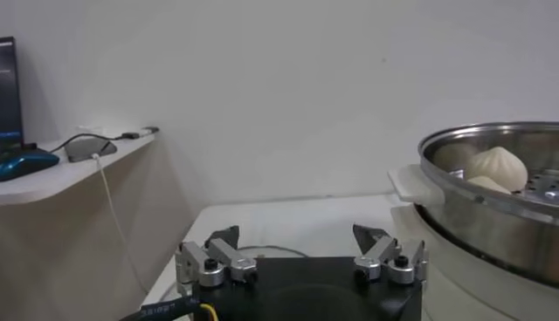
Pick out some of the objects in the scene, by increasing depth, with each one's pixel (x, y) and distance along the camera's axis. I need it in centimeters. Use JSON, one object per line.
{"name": "metal steamer pot", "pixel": [518, 233], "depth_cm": 23.9}
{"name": "white steamed bun", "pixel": [483, 181], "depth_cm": 31.8}
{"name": "white steamed bun", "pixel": [498, 164], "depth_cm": 38.5}
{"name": "teal computer mouse", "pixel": [18, 164], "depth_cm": 45.7}

